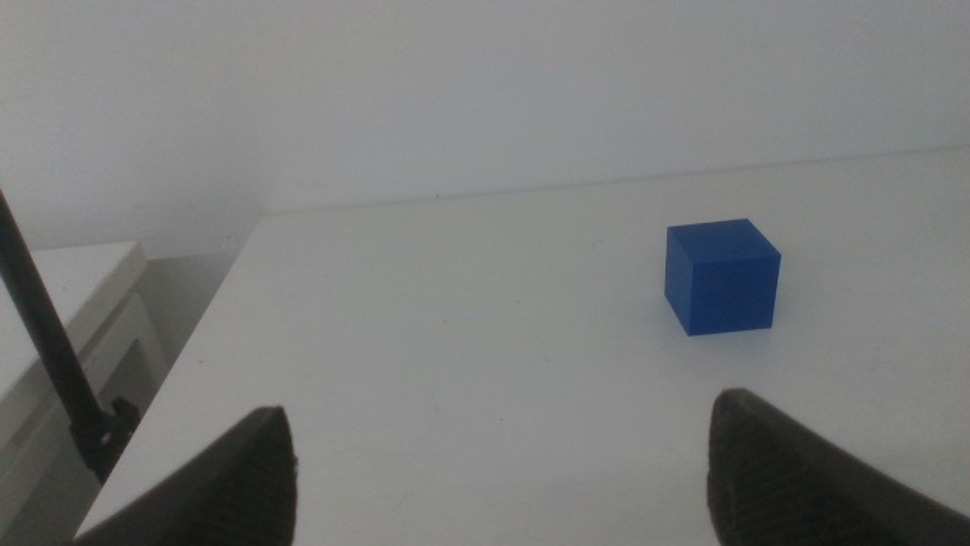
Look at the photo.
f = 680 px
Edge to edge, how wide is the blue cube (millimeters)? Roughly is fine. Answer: ~66 millimetres
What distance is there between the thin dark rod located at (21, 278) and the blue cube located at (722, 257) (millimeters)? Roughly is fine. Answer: ~403 millimetres
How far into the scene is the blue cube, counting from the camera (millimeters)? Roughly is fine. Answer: ~381 millimetres
